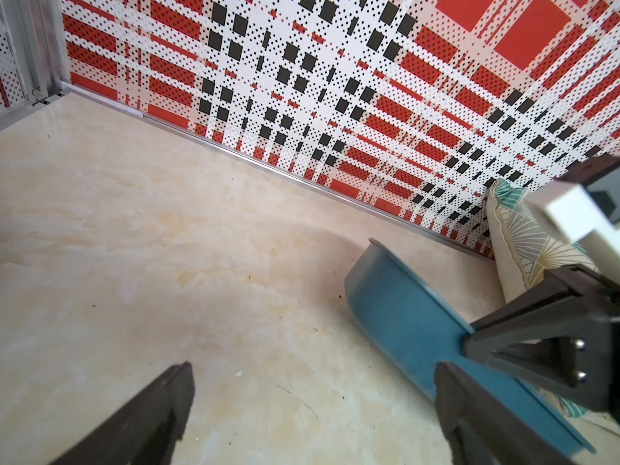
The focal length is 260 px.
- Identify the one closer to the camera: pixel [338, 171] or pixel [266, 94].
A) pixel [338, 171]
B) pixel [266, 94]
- B)
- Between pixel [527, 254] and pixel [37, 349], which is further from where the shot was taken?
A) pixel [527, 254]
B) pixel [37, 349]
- A)
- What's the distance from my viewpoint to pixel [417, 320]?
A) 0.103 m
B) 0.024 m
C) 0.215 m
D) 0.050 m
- C)
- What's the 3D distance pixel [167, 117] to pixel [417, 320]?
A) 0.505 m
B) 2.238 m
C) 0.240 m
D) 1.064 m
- A)
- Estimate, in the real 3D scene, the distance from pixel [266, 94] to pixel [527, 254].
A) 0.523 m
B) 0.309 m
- A)
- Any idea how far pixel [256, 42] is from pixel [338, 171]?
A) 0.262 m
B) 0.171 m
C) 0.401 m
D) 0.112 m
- A)
